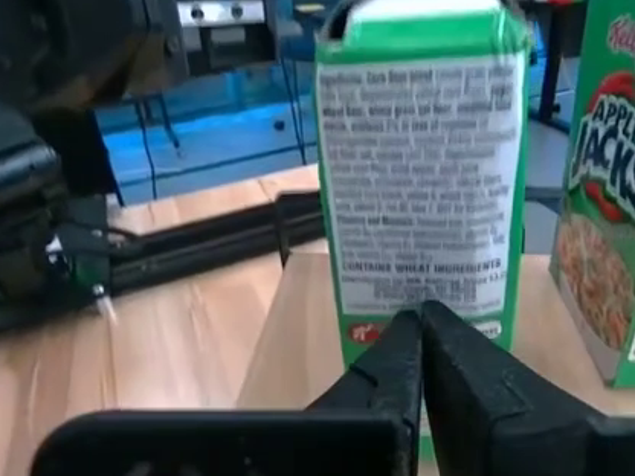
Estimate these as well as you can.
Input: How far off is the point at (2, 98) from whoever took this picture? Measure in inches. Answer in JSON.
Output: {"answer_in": 7.5}
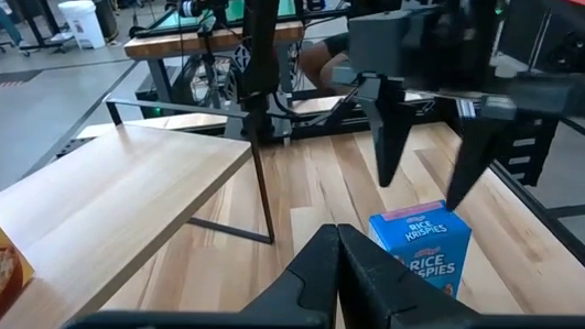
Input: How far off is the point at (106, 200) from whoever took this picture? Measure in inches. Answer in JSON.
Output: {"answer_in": 12.6}
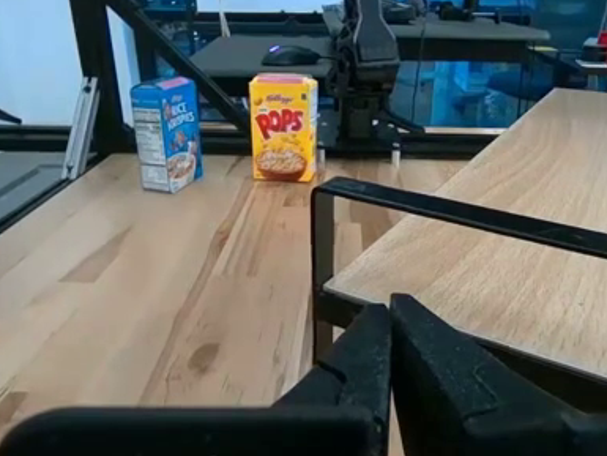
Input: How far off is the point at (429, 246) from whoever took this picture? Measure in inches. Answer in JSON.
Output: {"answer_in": 6.8}
